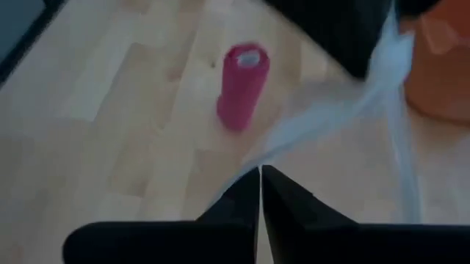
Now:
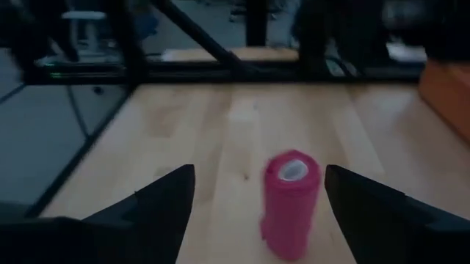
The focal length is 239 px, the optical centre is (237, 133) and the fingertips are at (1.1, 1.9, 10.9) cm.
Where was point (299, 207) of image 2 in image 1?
[248, 88]
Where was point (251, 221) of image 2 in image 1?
[210, 100]
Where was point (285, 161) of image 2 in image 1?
[244, 50]
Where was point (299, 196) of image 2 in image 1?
[250, 79]
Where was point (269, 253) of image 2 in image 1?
[220, 125]
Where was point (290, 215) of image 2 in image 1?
[240, 94]
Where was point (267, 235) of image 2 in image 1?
[221, 109]
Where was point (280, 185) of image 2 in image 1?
[237, 68]
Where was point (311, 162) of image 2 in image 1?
[263, 54]
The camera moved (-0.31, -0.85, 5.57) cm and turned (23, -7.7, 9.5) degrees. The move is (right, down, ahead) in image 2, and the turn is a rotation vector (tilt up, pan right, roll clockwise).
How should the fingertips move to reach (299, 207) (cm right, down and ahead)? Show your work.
In image 1: (248, 88)
Lens distortion: small
Without the rotation = (248, 88) rotated by (-23, 7.7, -9.5) degrees = (281, 181)
Disparity in y = 181 - 207 = -26 px
Pixels from centre = 181 - 133 = 48 px
Depth = (focal length · move down - pixels from centre · move ahead) / disparity = (239 · (-0.85) - 48 · 5.57) / (-26) = (-203.15 - 267.36) / (-26) = -470.51 / (-26) = 18.1 cm
Right of the camera = (x - centre x) · depth / focal length = (299 - 237) · 18.1 / 239 = 4.7 cm
Down from the camera = (y - centre y) · depth / focal length = (207 - 133) · 18.1 / 239 = 5.6 cm
From the fingertips = (right, down, depth) - fingertips = (4.7, 5.6, 18.1) - (1.1, 1.9, 10.9) = (3.6, 3.7, 7.2) cm
Between the fingers? no
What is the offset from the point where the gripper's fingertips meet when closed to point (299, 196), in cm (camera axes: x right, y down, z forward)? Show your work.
In image 1: (250, 79)
Lens distortion: small
Without the rotation = (250, 79) rotated by (-23, 7.7, -9.5) degrees = (281, 172)
Disparity in y = 172 - 196 = -24 px
Pixels from centre = 172 - 133 = 39 px
Depth = (focal length · move down - pixels from centre · move ahead) / disparity = (239 · (-0.85) - 39 · 5.57) / (-24) = (-203.15 - 217.23) / (-24) = -420.38 / (-24) = 17.5 cm
Right of the camera = (x - centre x) · depth / focal length = (299 - 237) · 17.5 / 239 = 4.5 cm
Down from the camera = (y - centre y) · depth / focal length = (196 - 133) · 17.5 / 239 = 4.6 cm
From the fingertips = (right, down, depth) - fingertips = (4.5, 4.6, 17.5) - (1.1, 1.9, 10.9) = (3.4, 2.7, 6.6) cm
Between the fingers? no
